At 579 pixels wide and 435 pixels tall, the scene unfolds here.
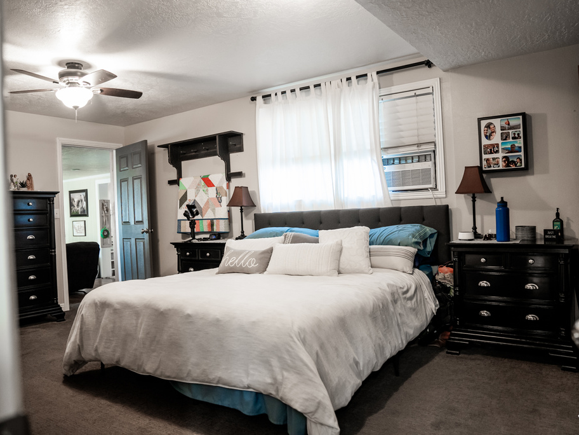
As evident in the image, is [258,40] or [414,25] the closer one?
[414,25]

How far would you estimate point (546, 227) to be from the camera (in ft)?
11.6

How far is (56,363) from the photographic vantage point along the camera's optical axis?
3.37 metres

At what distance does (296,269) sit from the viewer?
3265 mm

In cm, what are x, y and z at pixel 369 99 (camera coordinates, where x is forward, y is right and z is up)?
(425, 79, 116)

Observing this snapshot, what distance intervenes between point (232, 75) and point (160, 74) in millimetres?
720

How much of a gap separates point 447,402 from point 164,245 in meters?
4.51

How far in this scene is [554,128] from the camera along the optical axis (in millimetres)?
3491

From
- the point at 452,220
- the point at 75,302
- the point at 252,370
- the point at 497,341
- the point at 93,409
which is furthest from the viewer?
the point at 75,302

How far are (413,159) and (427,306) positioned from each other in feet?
4.82

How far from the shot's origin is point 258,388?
2.05m

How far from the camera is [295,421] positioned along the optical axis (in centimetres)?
198

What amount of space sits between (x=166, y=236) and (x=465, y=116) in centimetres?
412

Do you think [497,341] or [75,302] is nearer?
[497,341]

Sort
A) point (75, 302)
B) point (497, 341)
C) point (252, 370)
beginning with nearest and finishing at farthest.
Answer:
point (252, 370) < point (497, 341) < point (75, 302)

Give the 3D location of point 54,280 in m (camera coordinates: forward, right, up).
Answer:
(4.97, -2.74, -0.74)

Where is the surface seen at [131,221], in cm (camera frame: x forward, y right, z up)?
(600, -222, -6)

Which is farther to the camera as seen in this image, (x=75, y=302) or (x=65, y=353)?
(x=75, y=302)

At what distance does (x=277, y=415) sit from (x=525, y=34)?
9.92 ft

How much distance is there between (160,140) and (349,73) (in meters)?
2.96

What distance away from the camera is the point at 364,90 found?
429cm

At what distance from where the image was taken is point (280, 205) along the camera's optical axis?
16.0 ft

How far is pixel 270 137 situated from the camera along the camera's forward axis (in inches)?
194
